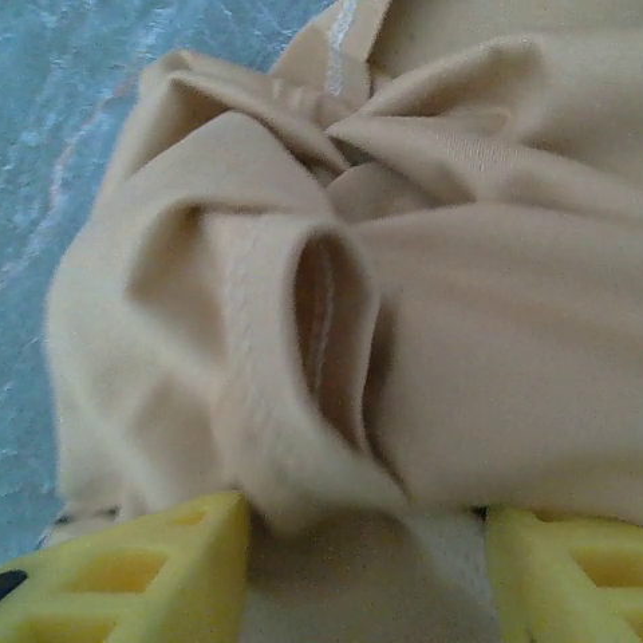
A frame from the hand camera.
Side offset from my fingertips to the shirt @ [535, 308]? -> I need to move sideways to line up with the shirt @ [535, 308], and the move is 1.0 in to the right.
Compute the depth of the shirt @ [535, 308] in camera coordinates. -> In camera coordinates, the shirt @ [535, 308] has a depth of 3.1 in.
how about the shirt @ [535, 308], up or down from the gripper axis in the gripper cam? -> In the wrist camera frame, the gripper points at the shirt @ [535, 308] by going up.
